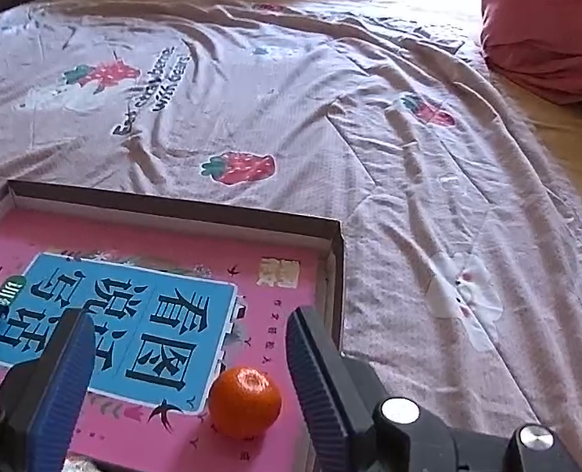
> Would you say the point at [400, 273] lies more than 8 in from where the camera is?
yes
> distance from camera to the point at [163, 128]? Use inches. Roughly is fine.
20 in
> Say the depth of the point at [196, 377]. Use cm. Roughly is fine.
29 cm
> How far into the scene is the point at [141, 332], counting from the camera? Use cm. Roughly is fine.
31 cm
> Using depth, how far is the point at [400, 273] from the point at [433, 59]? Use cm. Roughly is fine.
46 cm
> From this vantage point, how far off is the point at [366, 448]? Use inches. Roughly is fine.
3 in
